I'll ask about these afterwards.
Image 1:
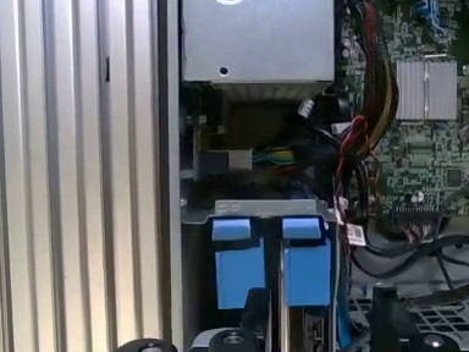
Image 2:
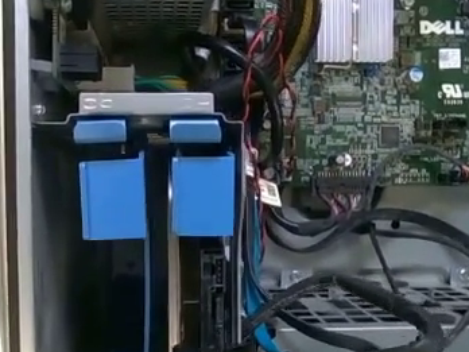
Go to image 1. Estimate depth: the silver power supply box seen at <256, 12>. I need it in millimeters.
Around 196 mm.
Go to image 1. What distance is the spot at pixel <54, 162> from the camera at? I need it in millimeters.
Its depth is about 380 mm.
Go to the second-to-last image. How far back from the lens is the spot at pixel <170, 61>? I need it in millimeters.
195 mm.
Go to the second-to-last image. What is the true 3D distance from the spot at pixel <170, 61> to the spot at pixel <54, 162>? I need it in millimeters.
~218 mm
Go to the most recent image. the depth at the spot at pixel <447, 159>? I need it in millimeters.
Depth: 322 mm.
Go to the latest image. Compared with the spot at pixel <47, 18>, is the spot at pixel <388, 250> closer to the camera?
No
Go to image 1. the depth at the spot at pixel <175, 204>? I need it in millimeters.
Roughly 202 mm from the viewpoint.
